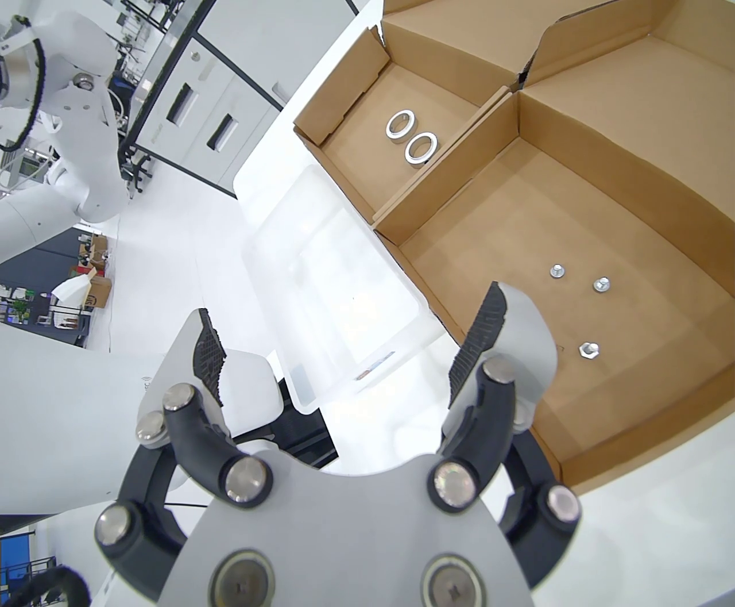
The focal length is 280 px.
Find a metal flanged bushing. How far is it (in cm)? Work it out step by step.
Location: (425, 138)
Edges: (407, 161), (434, 134)
Size in the image = sqrt((434 - 407)^2 + (161 - 134)^2) = 38 px
Actual size ≈ 5.3 cm
Distance = focal length * actual size / size in the image = 280 * 5.3 / 38 = 39.1 cm
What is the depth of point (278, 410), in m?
0.514
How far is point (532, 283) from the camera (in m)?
0.289
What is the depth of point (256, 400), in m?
0.491
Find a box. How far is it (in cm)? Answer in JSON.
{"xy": [100, 287], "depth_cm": 360.0}
